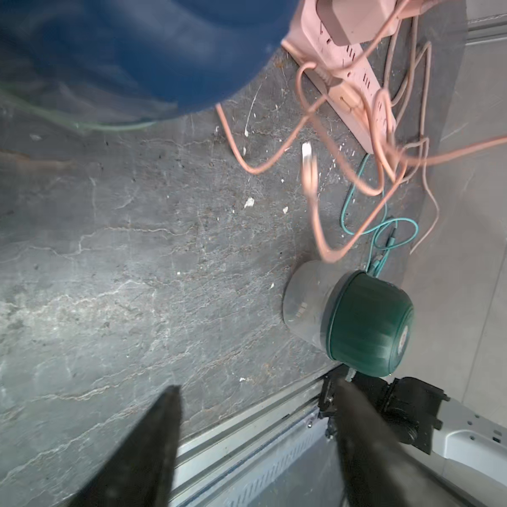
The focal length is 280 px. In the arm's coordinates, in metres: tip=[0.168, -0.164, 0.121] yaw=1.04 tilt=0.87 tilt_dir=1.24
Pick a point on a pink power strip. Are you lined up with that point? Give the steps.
Pink power strip: pixel (308, 37)
Spot straight below the gripper: (113, 295)
Offset right in the image ≈ 0.146 m
Offset up in the image ≈ 0.144 m
Image right, in the arm's axes = (cos(yaw), sin(yaw)) = (cos(1.04), sin(1.04)) = (0.506, 0.862)
Image up, in the arm's axes = (-sin(yaw), cos(yaw)) = (-0.862, 0.506)
Move = offset right × image right + offset up × image up = 0.146 × (0.506, 0.862) + 0.144 × (-0.862, 0.506) = (-0.050, 0.199) m
New position = tip + move = (0.168, -0.164) + (-0.050, 0.199) = (0.118, 0.035) m
Length of the move = √((-0.050)² + 0.199²) = 0.205 m
Lined up (within 0.02 m)? 0.205 ≥ 0.02, so no
